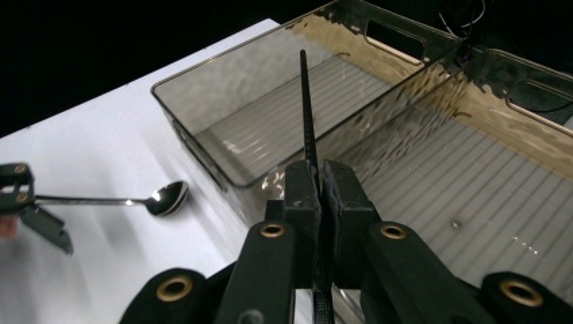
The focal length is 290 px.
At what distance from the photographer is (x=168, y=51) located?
0.529 m

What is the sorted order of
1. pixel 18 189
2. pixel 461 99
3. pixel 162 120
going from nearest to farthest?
pixel 18 189 < pixel 461 99 < pixel 162 120

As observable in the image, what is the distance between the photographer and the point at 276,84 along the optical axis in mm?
368

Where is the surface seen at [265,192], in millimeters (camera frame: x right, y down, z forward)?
(-14, 21, 200)

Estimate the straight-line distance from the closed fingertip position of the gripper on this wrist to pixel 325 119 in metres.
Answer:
0.227

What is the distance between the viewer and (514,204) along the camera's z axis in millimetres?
248

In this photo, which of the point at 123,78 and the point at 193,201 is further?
the point at 123,78

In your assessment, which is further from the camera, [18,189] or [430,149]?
[430,149]

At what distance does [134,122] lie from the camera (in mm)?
355

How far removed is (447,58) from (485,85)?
4.9cm

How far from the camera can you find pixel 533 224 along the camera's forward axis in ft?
0.773

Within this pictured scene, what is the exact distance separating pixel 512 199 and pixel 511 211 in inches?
0.52

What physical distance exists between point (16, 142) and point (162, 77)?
0.615 feet

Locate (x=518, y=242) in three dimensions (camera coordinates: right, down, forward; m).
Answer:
(0.181, 0.063, 0.227)

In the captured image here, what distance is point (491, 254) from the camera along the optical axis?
0.224m

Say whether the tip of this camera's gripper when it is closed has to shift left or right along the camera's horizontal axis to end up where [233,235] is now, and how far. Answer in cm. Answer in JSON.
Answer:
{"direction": "left", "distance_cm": 5.4}

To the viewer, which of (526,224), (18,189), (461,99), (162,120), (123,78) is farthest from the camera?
(123,78)

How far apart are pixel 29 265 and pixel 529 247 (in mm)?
409

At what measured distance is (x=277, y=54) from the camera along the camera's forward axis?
1.127 ft

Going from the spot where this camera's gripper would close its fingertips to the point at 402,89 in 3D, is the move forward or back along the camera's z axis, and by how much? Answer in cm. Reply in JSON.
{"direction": "forward", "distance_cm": 13.7}

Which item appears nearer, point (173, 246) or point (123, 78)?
point (173, 246)

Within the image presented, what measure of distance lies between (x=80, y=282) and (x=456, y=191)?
328 mm

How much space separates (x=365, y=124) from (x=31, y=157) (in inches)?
14.46

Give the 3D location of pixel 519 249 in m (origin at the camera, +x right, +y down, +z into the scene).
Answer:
(0.180, 0.067, 0.224)

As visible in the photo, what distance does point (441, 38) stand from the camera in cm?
29.3

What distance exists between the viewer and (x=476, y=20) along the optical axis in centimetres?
131.0

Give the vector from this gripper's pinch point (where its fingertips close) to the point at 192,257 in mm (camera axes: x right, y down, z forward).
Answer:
(-86, 73, 131)
